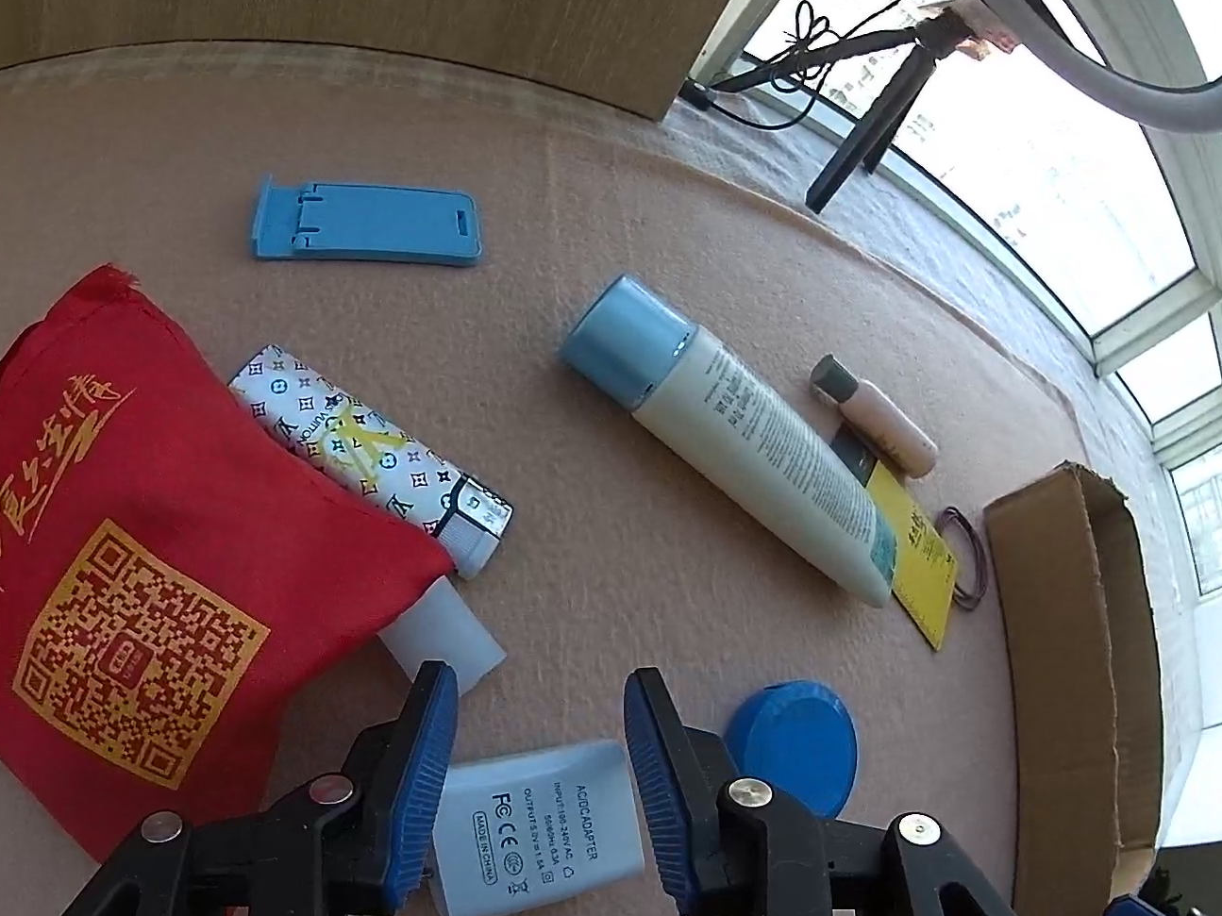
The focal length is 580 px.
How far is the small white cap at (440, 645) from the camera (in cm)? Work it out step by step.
Real size ~ 2.1 cm
Endpoints: (405, 673), (476, 617)
Size in the image = sqrt((476 - 405)**2 + (673 - 617)**2) = 90 px
Distance from the camera = focal length * real size / size in the image = 580 * 2.1 / 90 = 13.5 cm
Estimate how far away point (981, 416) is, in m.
0.298
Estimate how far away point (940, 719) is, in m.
0.194
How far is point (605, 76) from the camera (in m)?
0.247
